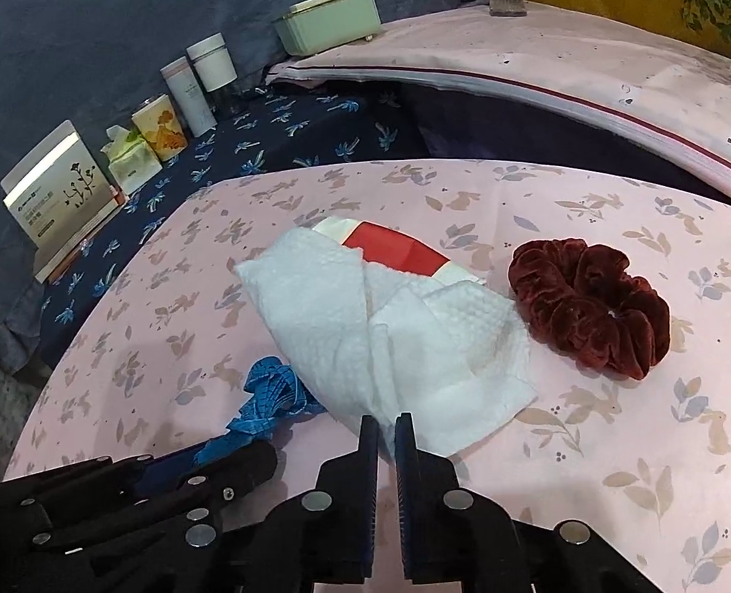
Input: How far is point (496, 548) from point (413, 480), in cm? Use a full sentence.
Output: The 3D distance between point (496, 548) and point (413, 480) comes to 3.1 centimetres.
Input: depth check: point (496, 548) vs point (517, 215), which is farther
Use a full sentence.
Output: Out of point (496, 548) and point (517, 215), the one further from the camera is point (517, 215).
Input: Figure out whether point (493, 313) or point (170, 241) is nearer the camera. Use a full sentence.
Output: When point (170, 241) and point (493, 313) are compared by distance to the camera, the closer is point (493, 313).
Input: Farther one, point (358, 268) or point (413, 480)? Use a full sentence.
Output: Comparing point (413, 480) and point (358, 268), the more distant object is point (358, 268).
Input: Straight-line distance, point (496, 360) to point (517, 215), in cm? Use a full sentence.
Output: Going straight from point (496, 360) to point (517, 215) covers 12.0 centimetres.
